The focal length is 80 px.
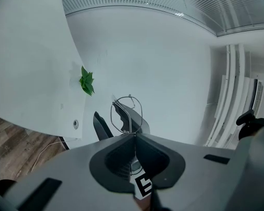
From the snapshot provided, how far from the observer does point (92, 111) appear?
539 mm

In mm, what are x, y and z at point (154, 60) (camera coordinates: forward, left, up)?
(496, -159, 325)

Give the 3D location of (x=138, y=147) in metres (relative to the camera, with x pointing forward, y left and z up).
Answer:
(0.099, -0.008, -0.056)

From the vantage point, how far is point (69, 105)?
37.2cm

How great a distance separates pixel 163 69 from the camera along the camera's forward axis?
20.25 inches

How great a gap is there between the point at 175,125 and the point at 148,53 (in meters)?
0.637

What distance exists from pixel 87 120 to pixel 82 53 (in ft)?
1.616

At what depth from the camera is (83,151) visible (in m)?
0.065

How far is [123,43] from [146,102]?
1.513ft

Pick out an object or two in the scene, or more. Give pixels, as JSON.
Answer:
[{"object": "glasses", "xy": [126, 114]}]

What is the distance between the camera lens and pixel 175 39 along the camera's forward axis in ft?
1.445

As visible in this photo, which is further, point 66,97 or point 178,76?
point 178,76

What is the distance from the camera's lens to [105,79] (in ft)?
1.689

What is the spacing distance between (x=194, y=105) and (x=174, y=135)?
0.333 metres

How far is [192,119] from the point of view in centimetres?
63.8

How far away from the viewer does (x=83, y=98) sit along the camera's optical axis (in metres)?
0.506

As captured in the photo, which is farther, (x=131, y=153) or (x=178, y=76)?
(x=178, y=76)

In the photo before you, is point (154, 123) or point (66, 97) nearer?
point (66, 97)
